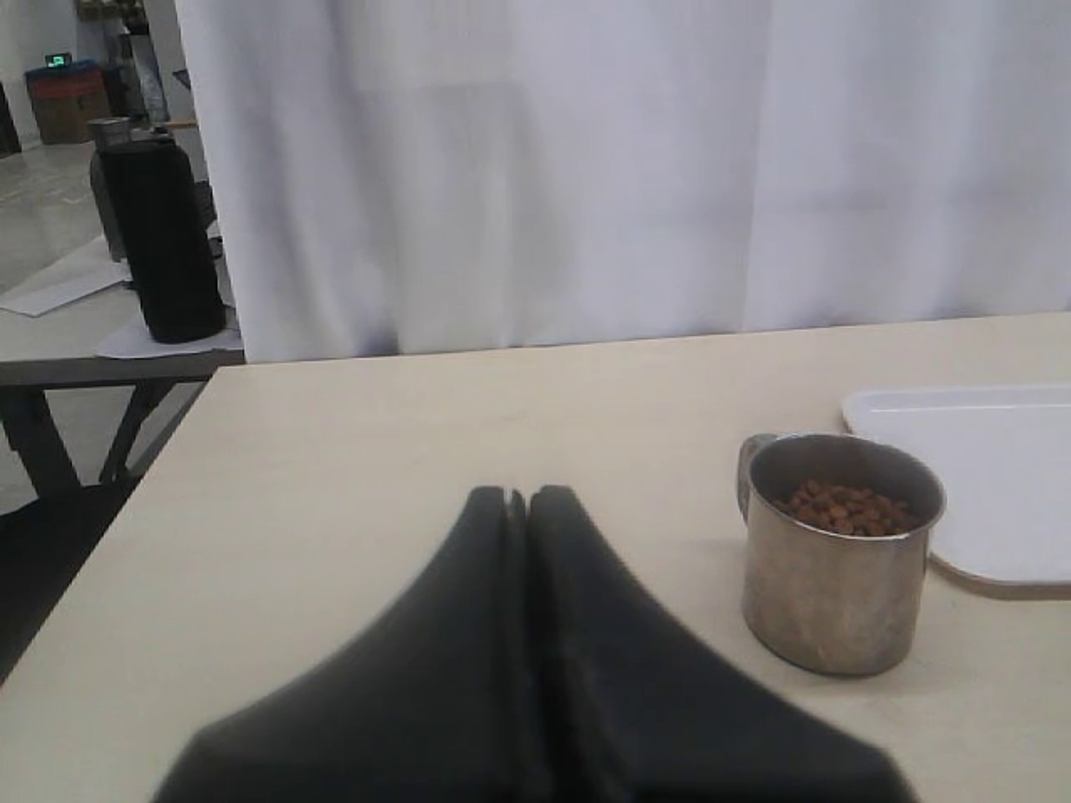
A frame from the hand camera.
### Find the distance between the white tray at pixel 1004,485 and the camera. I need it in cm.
48.6 cm

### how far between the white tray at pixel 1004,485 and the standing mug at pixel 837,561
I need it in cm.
21.4 cm

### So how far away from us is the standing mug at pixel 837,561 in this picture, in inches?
13.2 in

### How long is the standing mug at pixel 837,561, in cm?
10.7 cm

